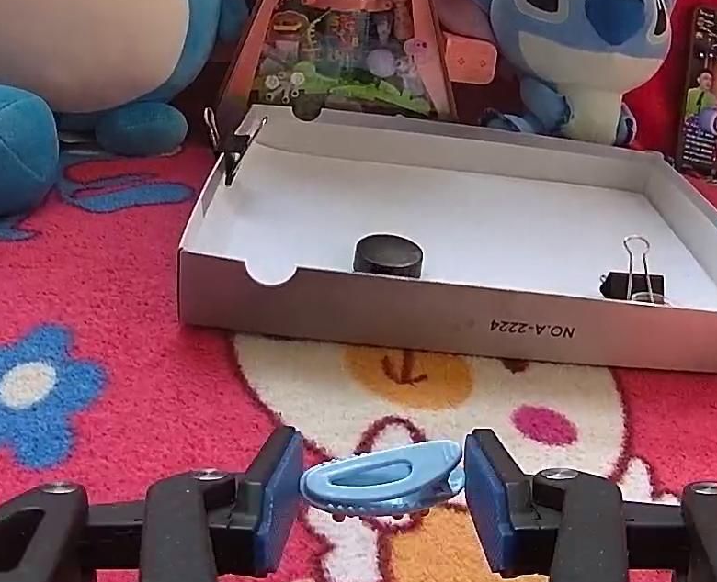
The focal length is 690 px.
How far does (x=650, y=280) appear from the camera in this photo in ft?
1.101

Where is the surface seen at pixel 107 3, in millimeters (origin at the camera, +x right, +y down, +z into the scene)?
(-154, -174, 371)

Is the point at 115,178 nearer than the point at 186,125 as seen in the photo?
Yes

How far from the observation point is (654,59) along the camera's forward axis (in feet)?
1.526

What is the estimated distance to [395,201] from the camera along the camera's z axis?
0.415 meters

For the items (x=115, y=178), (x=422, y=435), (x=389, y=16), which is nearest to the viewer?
(x=422, y=435)

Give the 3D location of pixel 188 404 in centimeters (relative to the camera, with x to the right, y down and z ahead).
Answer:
(-6.2, 4.1, 24.3)

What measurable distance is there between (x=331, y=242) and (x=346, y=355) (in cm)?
9.5

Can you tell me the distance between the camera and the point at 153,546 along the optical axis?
80mm

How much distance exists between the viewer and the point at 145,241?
0.334m

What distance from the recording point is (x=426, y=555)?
0.646ft

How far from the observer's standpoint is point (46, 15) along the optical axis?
359 mm

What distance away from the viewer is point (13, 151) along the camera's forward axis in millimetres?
322

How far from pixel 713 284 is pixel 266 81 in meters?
0.324

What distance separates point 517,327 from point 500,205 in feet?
0.558

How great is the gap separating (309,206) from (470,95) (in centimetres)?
18.1

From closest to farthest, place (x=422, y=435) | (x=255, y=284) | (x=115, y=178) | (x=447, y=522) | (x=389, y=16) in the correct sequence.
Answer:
1. (x=447, y=522)
2. (x=422, y=435)
3. (x=255, y=284)
4. (x=115, y=178)
5. (x=389, y=16)

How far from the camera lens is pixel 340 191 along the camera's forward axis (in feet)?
1.364

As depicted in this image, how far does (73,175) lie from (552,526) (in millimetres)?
381

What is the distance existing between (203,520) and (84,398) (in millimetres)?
169

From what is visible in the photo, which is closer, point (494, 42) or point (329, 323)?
point (329, 323)

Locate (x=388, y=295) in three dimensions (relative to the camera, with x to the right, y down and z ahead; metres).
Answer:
(0.012, 0.002, 0.270)

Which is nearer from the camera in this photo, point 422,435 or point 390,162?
point 422,435
